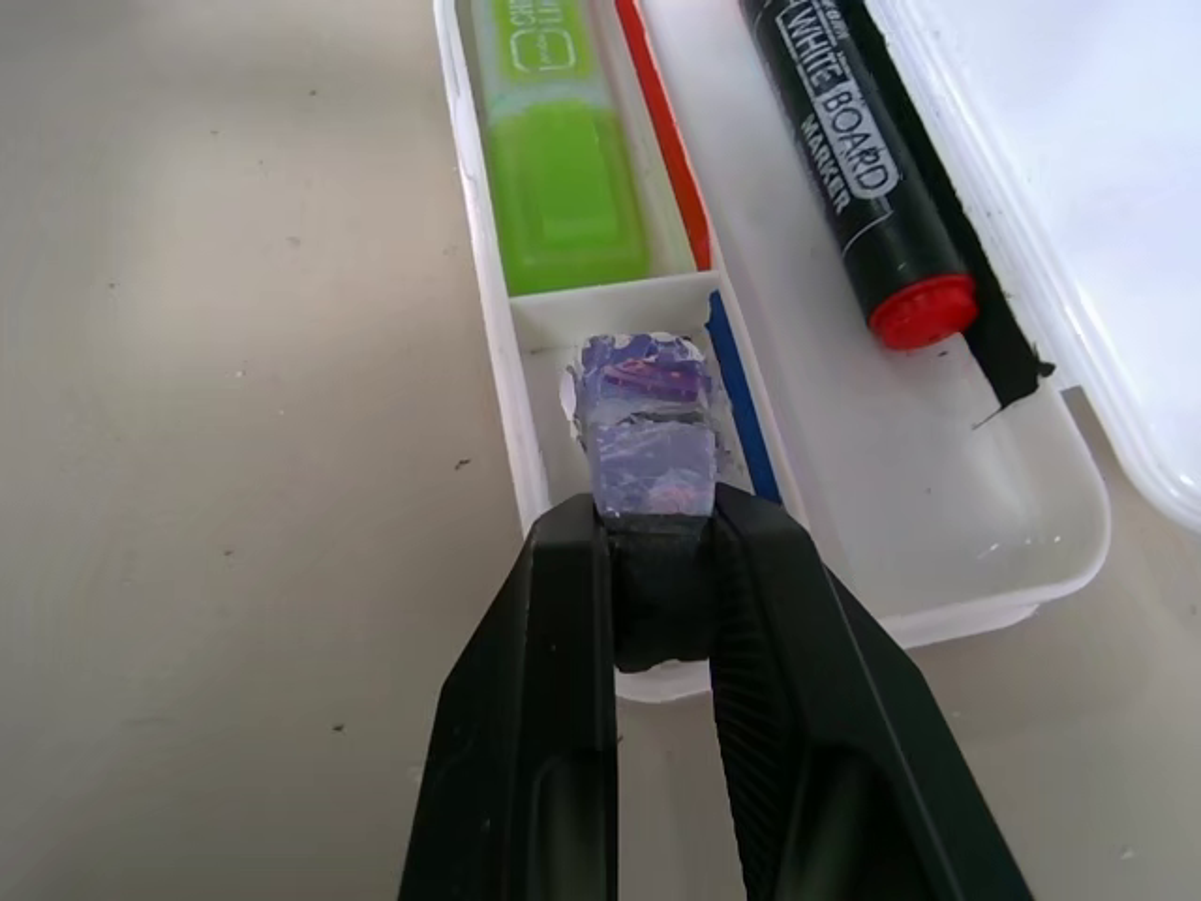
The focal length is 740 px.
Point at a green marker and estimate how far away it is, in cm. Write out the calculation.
Pixel: (565, 198)
Edge pixels: (484, 151), (619, 129)
Size in pixels = √((619 - 484)² + (151 - 129)²) = 137 px
Physical size ≈ 2.7 cm
Distance from the camera = focal length × physical size / size in pixels = 740 × 2.7 / 137 = 14.6 cm
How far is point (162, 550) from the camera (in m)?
0.121
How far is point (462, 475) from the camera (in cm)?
12.8
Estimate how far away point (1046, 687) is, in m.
0.118
